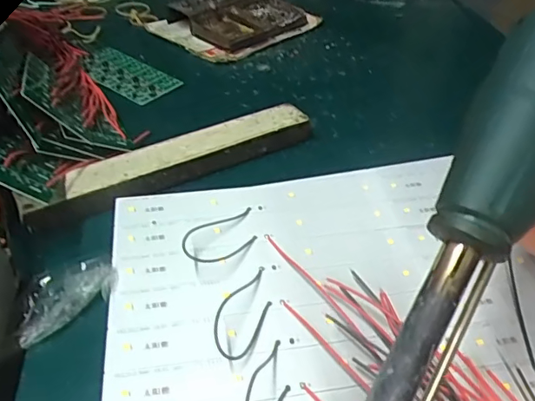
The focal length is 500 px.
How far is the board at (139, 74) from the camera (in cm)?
45.1
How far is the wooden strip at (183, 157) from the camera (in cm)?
33.5
